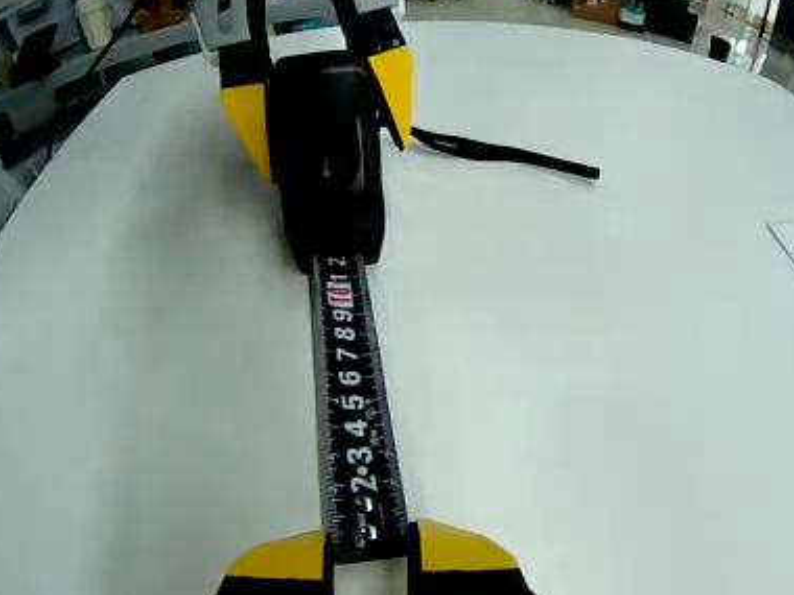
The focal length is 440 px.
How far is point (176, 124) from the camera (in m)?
0.320
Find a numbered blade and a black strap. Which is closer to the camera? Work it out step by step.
Numbered blade: pixel (362, 485), depth ≈ 12.7 cm
Black strap: pixel (464, 149), depth ≈ 25.1 cm
Compare the depths: 12.7 < 25.1
Closer: numbered blade
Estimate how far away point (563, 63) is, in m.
0.379
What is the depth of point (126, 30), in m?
0.854
